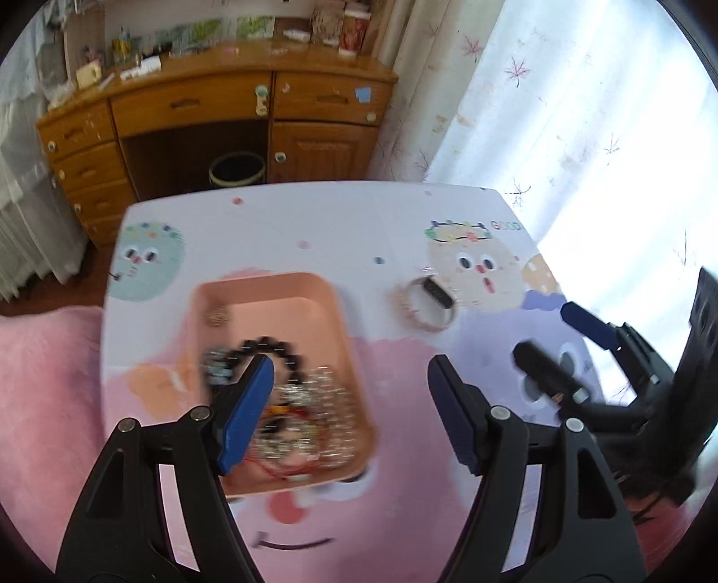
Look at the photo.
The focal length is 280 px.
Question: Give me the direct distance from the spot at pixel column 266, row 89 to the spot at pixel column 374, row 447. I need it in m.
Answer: 0.791 metres

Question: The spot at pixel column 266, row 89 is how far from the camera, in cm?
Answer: 57.9 centimetres

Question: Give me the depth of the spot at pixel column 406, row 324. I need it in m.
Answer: 0.293 metres

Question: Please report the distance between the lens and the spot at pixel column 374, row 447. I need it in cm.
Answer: 17.6 centimetres

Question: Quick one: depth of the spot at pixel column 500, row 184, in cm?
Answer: 50.4 centimetres

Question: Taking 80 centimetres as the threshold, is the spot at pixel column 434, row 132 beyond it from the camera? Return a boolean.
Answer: False

